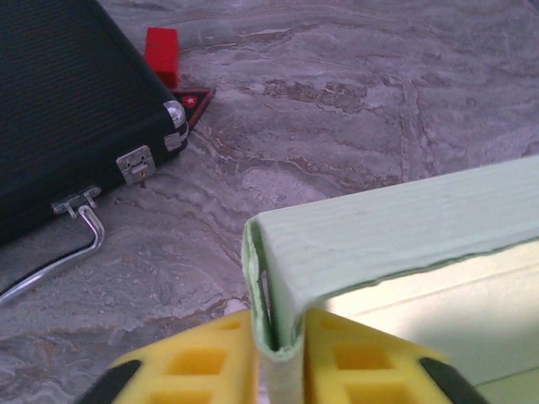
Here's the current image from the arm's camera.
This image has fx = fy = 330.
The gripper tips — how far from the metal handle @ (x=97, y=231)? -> 0.212 metres.
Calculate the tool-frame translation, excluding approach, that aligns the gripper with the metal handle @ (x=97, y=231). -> 0.139 metres to the left, then 0.058 metres down.
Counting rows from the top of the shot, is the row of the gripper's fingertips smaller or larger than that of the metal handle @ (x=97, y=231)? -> Larger.
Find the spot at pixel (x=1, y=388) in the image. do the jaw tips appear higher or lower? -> Higher.
